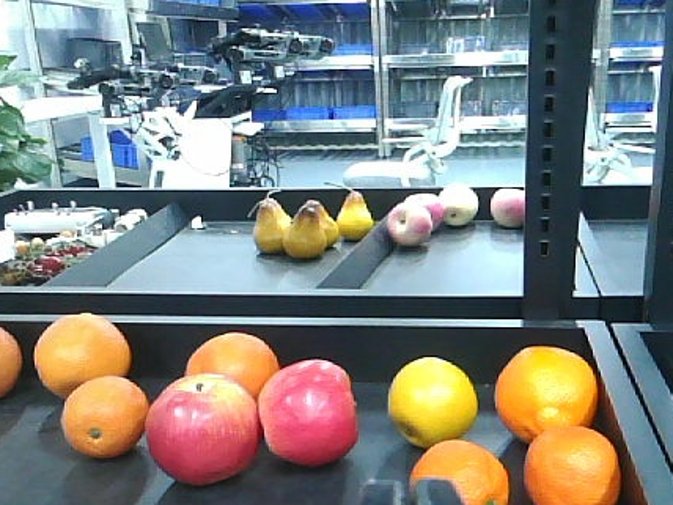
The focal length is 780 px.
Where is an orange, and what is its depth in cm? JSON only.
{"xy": [459, 461], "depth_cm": 57.2}
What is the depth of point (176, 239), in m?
1.508
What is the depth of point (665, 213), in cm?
79.2
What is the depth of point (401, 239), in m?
1.364
